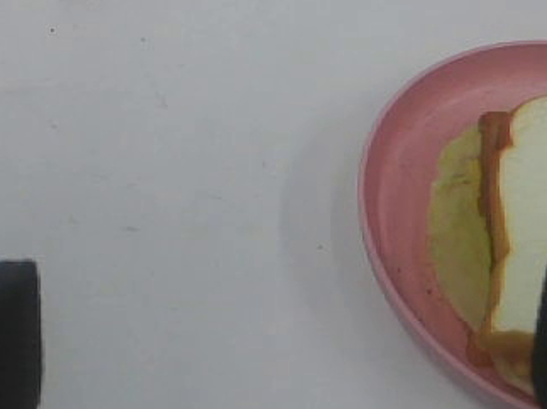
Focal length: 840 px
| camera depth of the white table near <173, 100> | 46.7 cm |
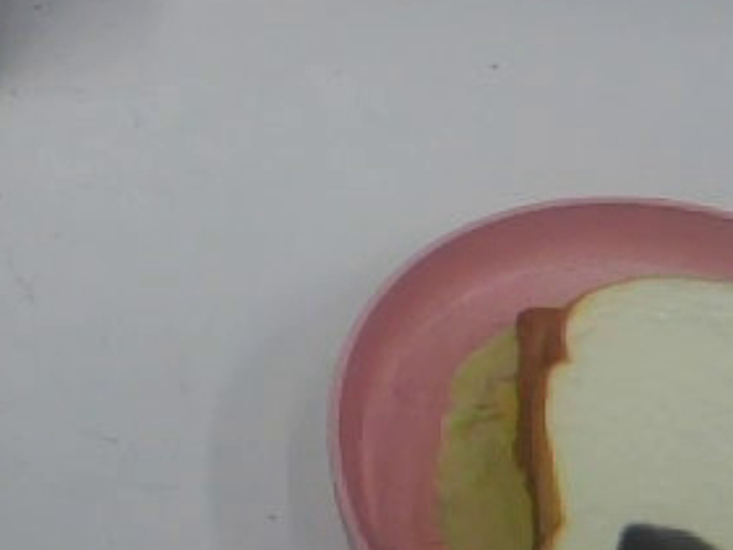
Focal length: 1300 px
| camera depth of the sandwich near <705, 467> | 37.0 cm |
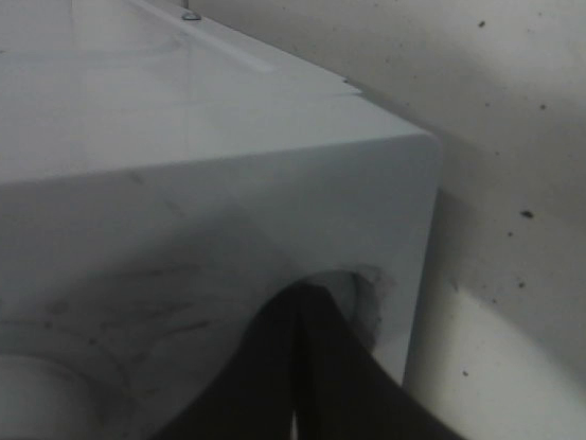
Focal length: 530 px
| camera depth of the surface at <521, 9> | 10.9 cm |
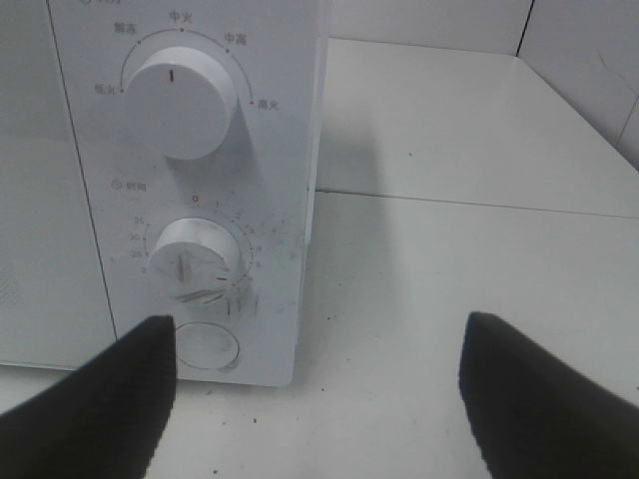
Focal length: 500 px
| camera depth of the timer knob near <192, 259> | 21.0 cm |
